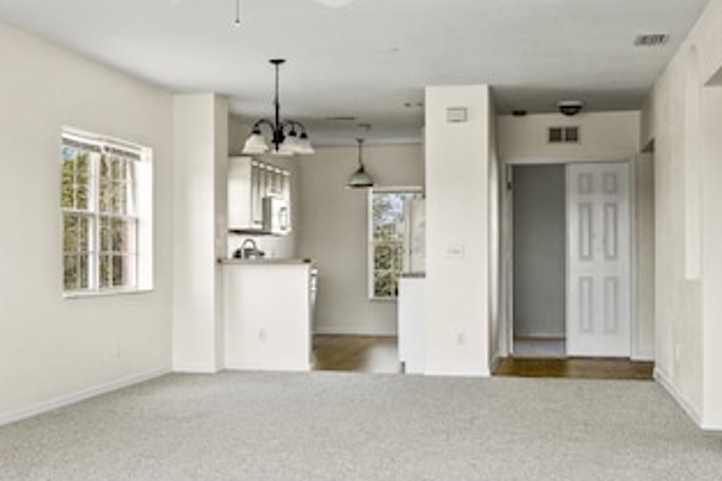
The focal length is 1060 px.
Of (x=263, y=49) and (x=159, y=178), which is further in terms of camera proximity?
(x=159, y=178)

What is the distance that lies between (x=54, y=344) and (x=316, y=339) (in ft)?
19.5

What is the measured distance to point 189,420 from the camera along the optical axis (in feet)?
21.8

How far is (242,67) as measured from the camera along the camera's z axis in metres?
7.96

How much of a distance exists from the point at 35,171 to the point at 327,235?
727 cm

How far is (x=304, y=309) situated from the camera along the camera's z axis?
940cm

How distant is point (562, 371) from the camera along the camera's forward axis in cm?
960

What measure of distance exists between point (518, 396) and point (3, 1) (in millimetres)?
4522

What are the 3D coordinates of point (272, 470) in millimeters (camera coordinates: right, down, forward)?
(-434, 1120, 5135)

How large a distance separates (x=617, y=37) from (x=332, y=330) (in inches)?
286

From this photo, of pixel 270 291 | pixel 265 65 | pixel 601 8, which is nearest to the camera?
pixel 601 8

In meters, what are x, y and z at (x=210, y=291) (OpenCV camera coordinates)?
(-1.31, 0.44, 9.08)

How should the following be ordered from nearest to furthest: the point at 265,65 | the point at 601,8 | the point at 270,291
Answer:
1. the point at 601,8
2. the point at 265,65
3. the point at 270,291

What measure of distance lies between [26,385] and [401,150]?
25.3ft

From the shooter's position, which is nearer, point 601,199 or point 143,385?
point 143,385

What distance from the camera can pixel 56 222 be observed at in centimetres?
706

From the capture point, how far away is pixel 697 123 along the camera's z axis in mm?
7227

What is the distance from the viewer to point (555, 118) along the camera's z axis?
10884 millimetres

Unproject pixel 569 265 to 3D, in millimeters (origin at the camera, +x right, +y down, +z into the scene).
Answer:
(2105, 260, 11145)

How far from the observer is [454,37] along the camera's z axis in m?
7.14

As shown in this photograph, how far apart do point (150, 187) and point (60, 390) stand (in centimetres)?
217

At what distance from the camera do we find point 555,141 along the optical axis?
35.8 ft

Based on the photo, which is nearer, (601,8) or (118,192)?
(601,8)
